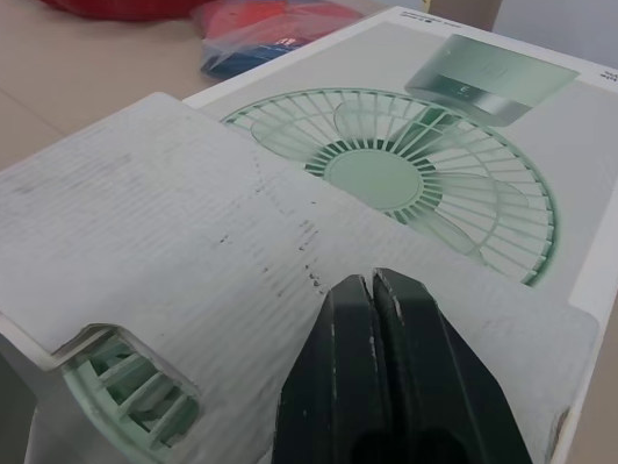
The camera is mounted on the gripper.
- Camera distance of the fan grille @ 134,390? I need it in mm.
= 94
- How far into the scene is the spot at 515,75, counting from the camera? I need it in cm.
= 19.0
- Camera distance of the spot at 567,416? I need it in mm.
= 84
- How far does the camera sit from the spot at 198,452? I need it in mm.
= 77
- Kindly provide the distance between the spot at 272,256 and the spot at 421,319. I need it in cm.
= 4.6
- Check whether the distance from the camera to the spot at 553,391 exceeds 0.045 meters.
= yep
